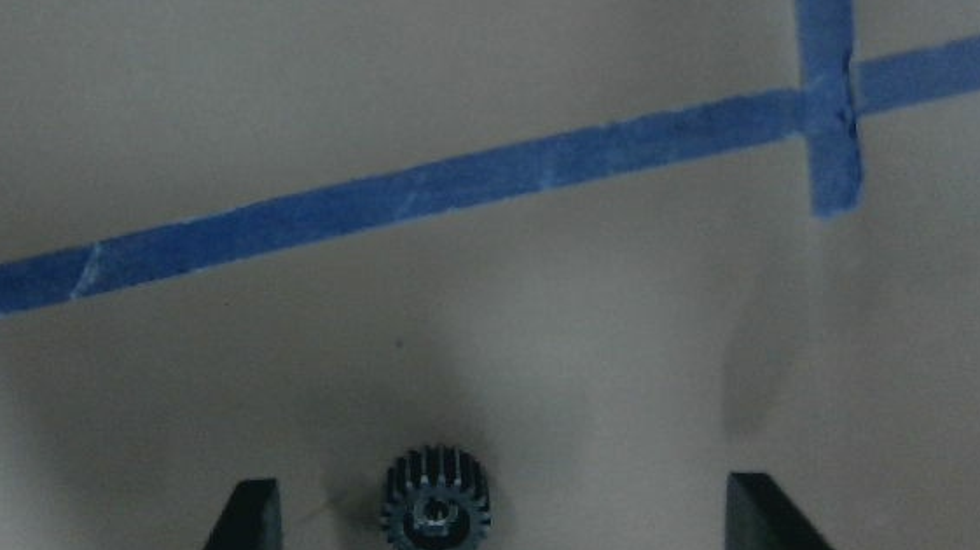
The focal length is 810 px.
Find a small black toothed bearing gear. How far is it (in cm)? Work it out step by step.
Position in the image: (437, 491)
Endpoints: (383, 505), (490, 505)
Size in pixels = 490 - 383 = 107 px
Physical size ~ 2.1 cm
Distance = focal length * physical size / size in pixels = 810 * 2.1 / 107 = 15.9 cm
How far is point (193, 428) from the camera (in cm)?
16.3
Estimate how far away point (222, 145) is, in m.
0.146
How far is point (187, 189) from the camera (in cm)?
14.8
